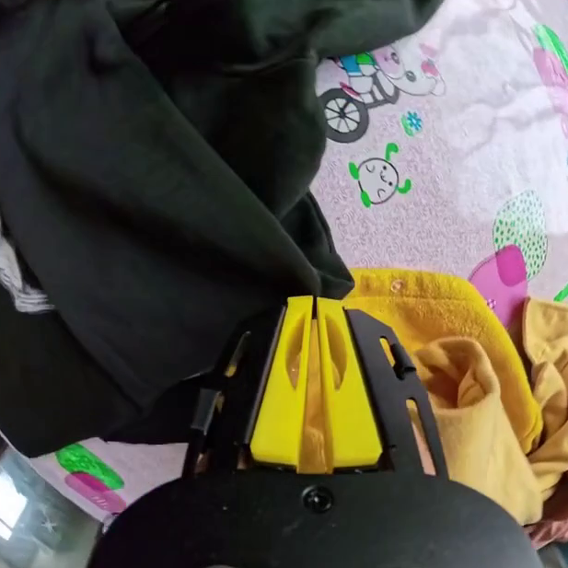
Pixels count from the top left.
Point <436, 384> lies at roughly 18.3 centimeters from the camera.
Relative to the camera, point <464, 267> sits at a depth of 25.3 centimeters.
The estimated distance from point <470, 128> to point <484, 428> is 30.1 centimeters.
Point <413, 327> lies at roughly 24.5 centimeters from the camera.
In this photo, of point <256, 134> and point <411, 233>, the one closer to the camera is point <256, 134>.
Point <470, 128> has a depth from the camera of 21.2 centimeters.
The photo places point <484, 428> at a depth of 10.2 centimeters.
